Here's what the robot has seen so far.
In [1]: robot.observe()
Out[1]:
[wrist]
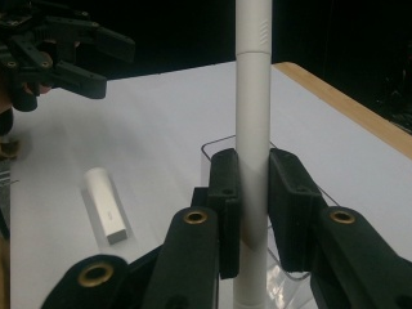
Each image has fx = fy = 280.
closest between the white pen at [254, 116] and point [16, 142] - The white pen at [254, 116].
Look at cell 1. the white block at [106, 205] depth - 0.291 meters.
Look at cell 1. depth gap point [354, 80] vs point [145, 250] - 1.305 meters.
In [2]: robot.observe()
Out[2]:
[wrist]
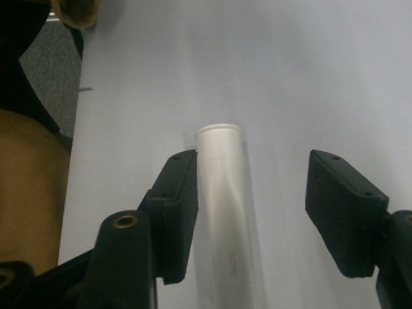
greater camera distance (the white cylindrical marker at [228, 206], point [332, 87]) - Point [332, 87].
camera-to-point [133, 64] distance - 0.190 meters.
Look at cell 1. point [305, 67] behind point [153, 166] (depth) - 1.133 meters.
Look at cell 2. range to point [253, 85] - 0.183 meters.
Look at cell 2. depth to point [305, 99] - 0.178 meters.
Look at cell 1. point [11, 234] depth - 0.285 meters.
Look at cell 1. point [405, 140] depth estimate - 0.475 meters.
